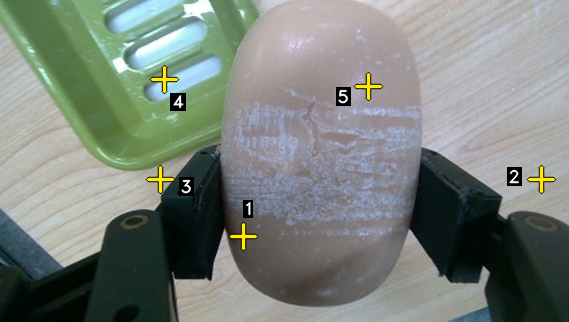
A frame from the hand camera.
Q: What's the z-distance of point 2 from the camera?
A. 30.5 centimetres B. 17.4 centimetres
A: B.
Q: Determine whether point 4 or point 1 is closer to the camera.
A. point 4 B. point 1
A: B.
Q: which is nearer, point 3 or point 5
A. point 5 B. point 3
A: A.
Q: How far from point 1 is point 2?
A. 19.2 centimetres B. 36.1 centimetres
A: A.
